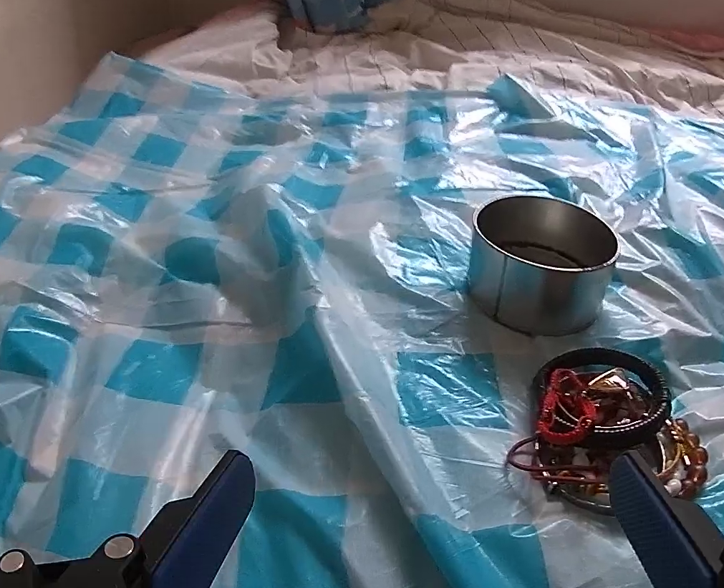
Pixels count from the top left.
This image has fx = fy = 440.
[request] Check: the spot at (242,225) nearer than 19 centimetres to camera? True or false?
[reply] False
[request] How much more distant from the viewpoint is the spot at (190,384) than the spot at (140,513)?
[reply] 8.4 centimetres
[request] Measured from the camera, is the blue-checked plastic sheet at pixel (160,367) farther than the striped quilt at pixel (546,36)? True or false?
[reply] False
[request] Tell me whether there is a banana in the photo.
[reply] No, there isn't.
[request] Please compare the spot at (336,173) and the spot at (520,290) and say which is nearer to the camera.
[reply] The spot at (520,290)
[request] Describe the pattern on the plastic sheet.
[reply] It has a checked pattern of blue and white squares.
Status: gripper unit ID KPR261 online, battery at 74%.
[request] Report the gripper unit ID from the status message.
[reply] The gripper unit ID is KPR261.
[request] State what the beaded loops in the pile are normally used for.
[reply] Wearing as jewellery
